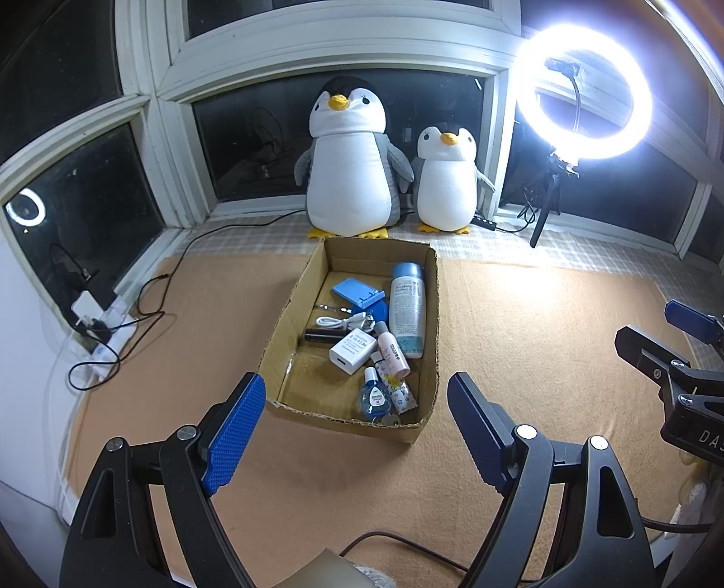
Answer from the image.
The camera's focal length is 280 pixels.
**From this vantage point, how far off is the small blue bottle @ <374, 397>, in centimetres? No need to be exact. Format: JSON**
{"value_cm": 27}

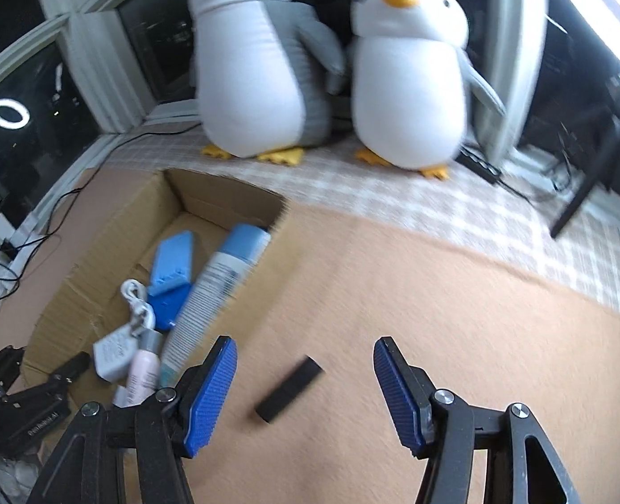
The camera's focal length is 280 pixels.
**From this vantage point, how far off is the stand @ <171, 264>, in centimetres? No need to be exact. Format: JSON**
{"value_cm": 22}

